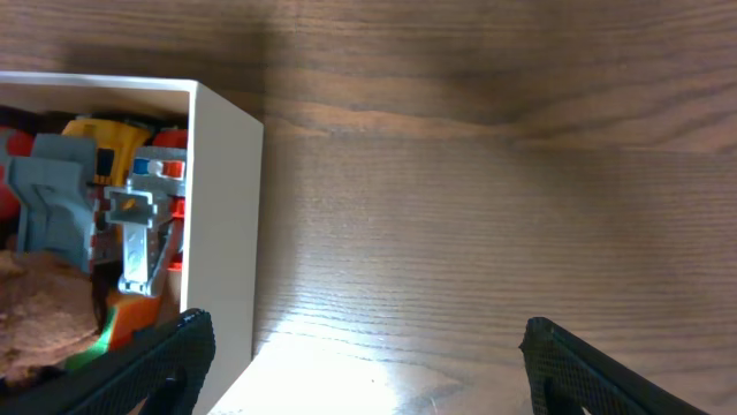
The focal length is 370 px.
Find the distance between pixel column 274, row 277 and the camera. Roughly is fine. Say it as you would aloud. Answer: Twenty-nine centimetres.
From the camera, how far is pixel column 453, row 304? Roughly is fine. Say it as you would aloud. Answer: Twenty-eight centimetres.
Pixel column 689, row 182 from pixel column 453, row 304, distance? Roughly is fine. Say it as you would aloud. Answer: Nineteen centimetres.
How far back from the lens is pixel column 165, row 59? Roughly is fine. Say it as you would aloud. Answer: Twenty-nine centimetres.
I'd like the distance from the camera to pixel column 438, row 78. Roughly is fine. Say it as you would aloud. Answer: Twenty-eight centimetres.
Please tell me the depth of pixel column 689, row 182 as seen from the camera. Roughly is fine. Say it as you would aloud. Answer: Twenty-seven centimetres.
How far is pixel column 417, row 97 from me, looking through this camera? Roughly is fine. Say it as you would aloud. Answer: Twenty-eight centimetres.
